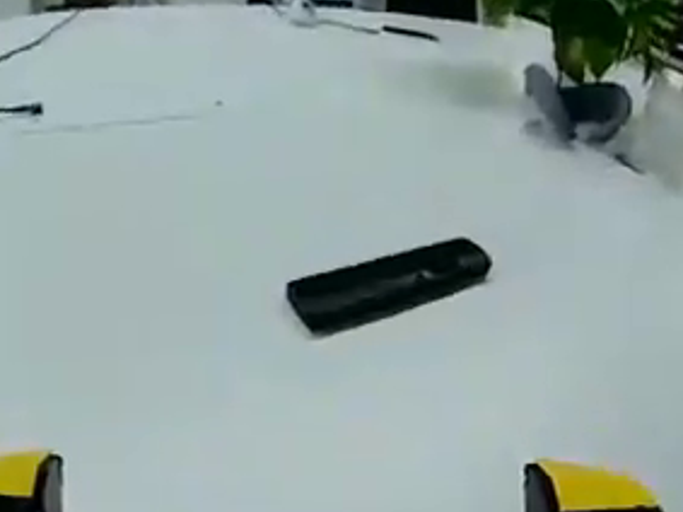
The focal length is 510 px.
Depth of the potted green plant located at (594, 10) from the viewer? About 583 millimetres from the camera.
closer one? the black remote control located at (387, 283) / the white table located at (59, 312) That would be the white table.
The black remote control located at (387, 283) and the potted green plant located at (594, 10): distance? Estimated: 539 millimetres.
From this vantage point, how far off is the spot at pixel (196, 505)? 202 millimetres, roughly.
